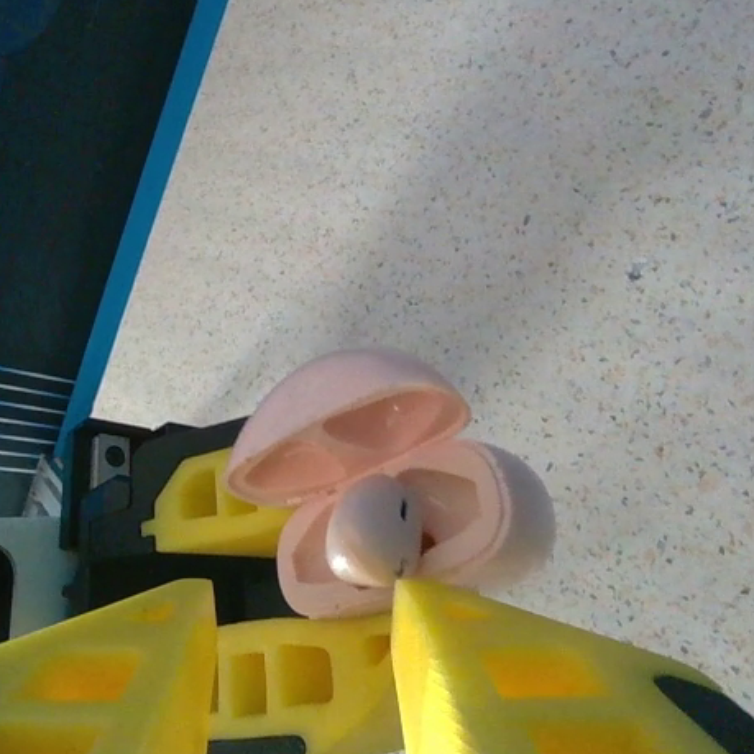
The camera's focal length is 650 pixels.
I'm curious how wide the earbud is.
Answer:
I'd estimate 1.4 centimeters.
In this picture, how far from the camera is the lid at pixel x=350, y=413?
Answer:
10.1 centimeters from the camera.
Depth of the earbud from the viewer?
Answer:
Maybe 9.4 centimeters.
